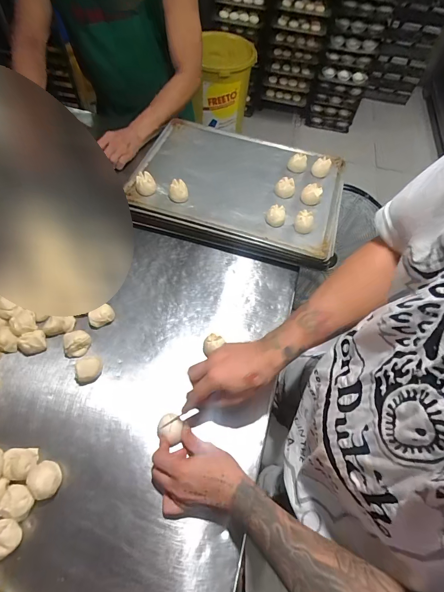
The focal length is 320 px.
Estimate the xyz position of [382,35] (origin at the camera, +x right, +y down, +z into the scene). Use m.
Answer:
(0.932, -1.513, 1.841)

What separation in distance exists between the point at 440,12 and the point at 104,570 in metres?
2.96

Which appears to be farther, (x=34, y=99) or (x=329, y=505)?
(x=34, y=99)

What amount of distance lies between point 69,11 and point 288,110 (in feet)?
6.09

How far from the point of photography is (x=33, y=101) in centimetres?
100.3

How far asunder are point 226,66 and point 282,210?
1.68 meters

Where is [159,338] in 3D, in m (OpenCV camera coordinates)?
(-0.119, 0.080, 0.597)

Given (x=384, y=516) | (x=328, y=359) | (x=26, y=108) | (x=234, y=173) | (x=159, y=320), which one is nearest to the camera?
(x=384, y=516)

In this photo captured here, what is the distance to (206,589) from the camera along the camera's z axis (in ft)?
1.35

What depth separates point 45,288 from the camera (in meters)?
0.69

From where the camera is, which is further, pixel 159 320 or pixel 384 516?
pixel 159 320

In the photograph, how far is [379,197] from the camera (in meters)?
2.21

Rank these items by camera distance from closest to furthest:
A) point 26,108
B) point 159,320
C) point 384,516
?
point 384,516
point 159,320
point 26,108

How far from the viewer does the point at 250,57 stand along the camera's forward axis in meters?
1.93

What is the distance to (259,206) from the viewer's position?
69.8 cm

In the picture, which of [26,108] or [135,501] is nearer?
[135,501]

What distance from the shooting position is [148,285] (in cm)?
65.2

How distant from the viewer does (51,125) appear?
1.02m

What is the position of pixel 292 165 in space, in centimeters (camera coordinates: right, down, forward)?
(16.9, -31.1, 75.6)

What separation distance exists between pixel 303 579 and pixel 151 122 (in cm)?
93.2

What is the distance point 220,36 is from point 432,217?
198.5 centimetres

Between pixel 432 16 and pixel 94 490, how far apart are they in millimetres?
2905

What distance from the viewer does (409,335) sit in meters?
0.28
